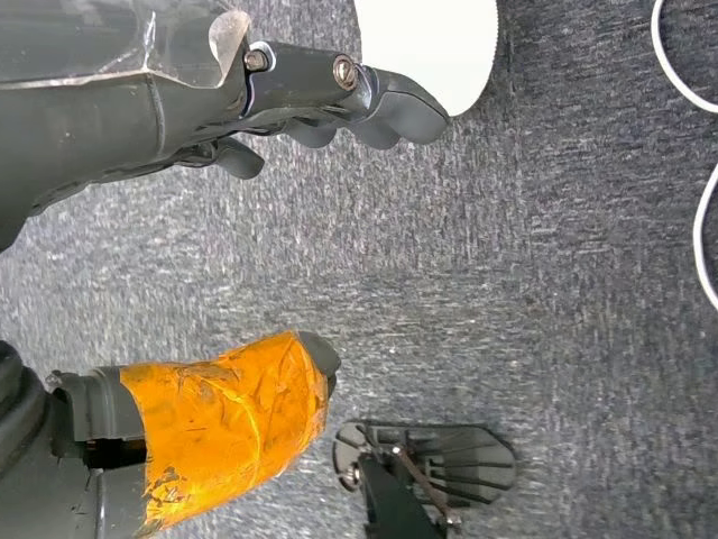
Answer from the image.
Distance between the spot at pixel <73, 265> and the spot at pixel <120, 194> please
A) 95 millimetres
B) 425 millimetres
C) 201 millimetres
C)
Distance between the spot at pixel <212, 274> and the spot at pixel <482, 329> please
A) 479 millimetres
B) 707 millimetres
A)
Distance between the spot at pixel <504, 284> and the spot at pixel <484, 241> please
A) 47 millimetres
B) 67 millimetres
B)
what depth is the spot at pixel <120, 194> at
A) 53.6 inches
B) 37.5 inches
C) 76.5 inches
B)
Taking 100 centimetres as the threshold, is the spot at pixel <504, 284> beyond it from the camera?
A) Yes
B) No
B)
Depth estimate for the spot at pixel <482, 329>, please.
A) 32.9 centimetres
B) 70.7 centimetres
B)
